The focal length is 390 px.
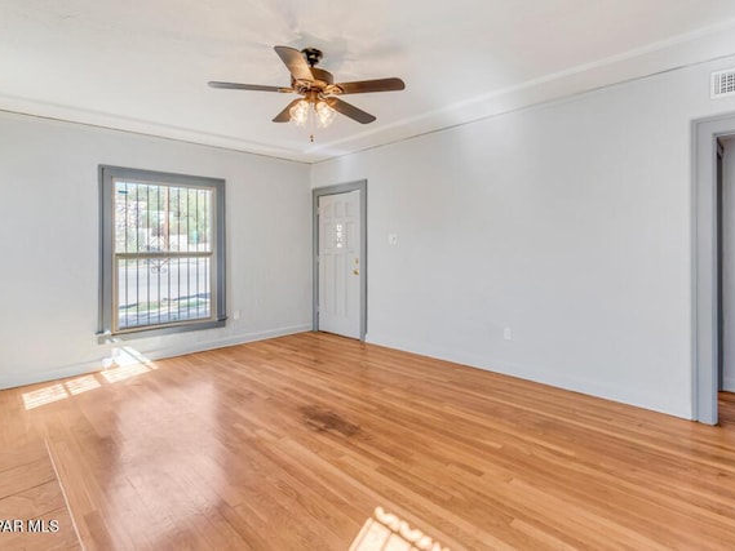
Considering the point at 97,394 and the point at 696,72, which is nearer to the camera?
the point at 696,72

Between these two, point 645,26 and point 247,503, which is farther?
point 645,26

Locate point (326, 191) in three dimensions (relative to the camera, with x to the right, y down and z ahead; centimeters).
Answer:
(-63, -130, 611)

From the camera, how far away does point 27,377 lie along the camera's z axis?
407cm

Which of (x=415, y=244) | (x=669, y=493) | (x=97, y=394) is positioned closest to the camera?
(x=669, y=493)

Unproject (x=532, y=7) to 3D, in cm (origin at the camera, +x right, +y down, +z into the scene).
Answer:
(98, -159, 229)

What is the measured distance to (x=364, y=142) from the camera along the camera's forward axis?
5.13 meters

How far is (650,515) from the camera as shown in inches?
74.4

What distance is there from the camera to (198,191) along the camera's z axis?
17.4 ft

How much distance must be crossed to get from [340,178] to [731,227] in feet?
14.9

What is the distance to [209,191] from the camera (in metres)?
5.38

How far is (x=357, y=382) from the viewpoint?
3.91 m

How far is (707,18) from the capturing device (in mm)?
2366

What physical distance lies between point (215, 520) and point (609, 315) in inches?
130

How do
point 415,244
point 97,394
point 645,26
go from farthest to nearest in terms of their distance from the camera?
point 415,244
point 97,394
point 645,26

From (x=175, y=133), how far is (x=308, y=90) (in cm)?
266

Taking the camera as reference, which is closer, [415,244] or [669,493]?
[669,493]

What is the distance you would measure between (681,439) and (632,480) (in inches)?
31.3

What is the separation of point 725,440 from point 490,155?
306 centimetres

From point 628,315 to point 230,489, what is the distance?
3264mm

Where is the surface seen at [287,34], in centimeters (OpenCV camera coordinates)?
(-52, -159, 259)

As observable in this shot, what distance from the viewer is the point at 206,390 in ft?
12.4

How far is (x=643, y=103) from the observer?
3.12 metres
